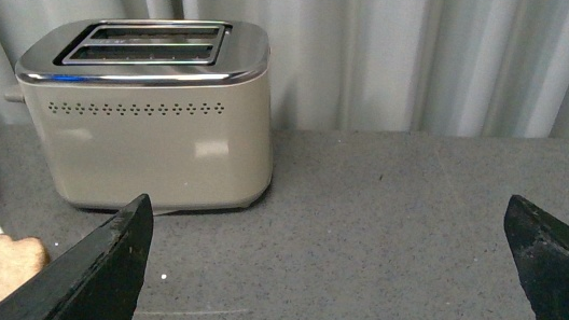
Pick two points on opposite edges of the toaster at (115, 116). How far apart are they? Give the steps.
Real size ~ 23.4 cm
Edge pixels: (32, 116), (269, 116)
Size in the image = 269 - 32 = 237 px
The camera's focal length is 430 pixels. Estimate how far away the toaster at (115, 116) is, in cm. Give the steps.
Distance = focal length * real size / size in the image = 430 * 23.4 / 237 = 42.5 cm
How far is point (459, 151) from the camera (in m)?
0.599
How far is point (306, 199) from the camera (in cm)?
51.0
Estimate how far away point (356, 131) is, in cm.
64.2
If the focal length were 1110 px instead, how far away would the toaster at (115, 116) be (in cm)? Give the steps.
Distance = focal length * real size / size in the image = 1110 * 23.4 / 237 = 109.6 cm
